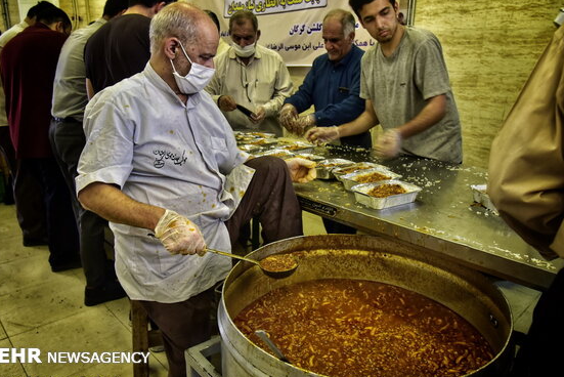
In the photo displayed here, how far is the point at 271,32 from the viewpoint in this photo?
543cm

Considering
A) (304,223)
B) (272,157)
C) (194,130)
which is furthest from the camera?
(304,223)

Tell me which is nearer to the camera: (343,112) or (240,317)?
(240,317)

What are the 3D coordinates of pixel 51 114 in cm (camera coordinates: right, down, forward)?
(-179, -58, 307)

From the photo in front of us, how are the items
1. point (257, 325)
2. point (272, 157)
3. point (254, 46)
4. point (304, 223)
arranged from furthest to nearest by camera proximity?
1. point (304, 223)
2. point (254, 46)
3. point (272, 157)
4. point (257, 325)

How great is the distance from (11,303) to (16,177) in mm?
1383

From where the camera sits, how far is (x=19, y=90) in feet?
10.7

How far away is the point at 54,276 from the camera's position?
10.9ft

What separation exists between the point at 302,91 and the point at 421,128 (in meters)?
1.68

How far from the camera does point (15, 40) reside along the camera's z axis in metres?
3.20

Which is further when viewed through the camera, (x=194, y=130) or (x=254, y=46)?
(x=254, y=46)

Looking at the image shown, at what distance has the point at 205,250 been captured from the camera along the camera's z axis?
1.34m

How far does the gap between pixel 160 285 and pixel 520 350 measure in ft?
3.98

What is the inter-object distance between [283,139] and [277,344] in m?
2.30

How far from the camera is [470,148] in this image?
13.5 ft

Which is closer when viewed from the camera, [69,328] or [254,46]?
[69,328]

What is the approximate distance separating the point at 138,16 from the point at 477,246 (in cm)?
213

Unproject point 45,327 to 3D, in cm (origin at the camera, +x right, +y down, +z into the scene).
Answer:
(-159, 93, 264)

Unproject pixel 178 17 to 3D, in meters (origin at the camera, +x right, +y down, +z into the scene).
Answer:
(-0.39, -0.64, 1.51)

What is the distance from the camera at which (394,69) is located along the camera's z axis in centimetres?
261

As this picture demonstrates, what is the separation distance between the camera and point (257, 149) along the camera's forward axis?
2.91 m

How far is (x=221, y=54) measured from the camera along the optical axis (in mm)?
3989

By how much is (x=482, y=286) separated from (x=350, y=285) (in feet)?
1.53
